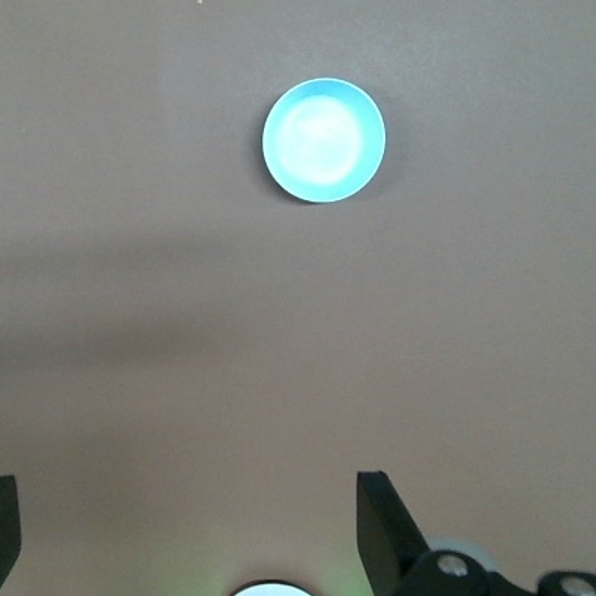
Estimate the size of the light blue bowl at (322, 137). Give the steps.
Actual span ≈ 12.4 cm
Edge pixels: (323, 79), (323, 202)
Apparent span = 202 - 79 = 123 px
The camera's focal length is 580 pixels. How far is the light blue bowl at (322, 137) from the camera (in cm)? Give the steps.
Depth = focal length · actual span / apparent span = 580 · 12.4 / 123 = 58.5 cm
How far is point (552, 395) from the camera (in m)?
0.659
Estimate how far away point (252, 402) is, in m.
0.678
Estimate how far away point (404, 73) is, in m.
0.592
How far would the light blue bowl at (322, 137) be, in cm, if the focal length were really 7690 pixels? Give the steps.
Depth = focal length · actual span / apparent span = 7690 · 12.4 / 123 = 775.3 cm
